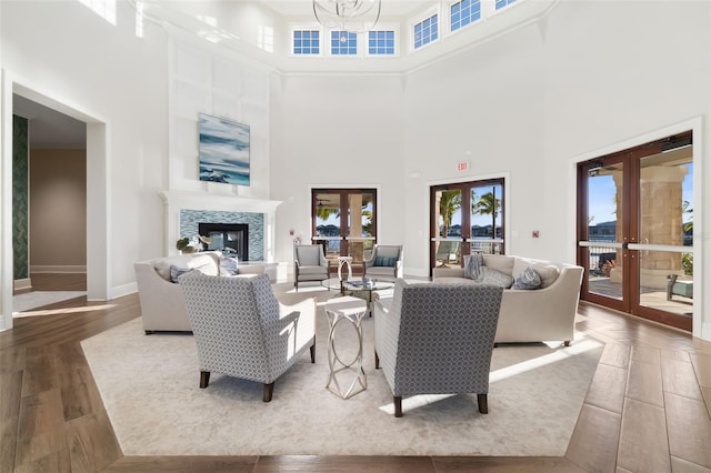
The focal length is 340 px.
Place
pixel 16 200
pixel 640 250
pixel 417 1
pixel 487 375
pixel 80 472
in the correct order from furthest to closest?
pixel 417 1, pixel 16 200, pixel 640 250, pixel 487 375, pixel 80 472

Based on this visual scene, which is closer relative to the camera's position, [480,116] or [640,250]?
[640,250]

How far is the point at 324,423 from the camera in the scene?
2146 mm

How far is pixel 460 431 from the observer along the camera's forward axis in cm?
207

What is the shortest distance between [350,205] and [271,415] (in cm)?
717

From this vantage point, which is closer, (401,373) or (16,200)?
(401,373)

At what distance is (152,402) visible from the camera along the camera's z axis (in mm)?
2406

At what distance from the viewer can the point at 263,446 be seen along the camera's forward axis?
192cm

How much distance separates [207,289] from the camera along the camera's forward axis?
238cm

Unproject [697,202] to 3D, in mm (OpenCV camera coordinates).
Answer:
(3834, -380, 3803)

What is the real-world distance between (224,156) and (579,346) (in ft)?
24.5

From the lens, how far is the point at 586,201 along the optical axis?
229 inches

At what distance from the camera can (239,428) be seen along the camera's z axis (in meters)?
2.10

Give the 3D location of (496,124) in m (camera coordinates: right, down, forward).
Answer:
(3.01, -2.39, 7.26)

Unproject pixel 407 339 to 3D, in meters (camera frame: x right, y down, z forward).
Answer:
(0.32, 0.63, 2.07)

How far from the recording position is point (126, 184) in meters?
6.07

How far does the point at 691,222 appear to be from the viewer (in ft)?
13.2

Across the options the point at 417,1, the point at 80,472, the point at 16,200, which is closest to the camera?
the point at 80,472

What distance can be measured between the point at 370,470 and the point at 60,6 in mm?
6854

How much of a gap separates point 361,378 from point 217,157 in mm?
6608

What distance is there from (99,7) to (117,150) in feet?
7.35

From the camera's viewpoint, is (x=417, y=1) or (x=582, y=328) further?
(x=417, y=1)

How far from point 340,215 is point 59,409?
7.22 metres
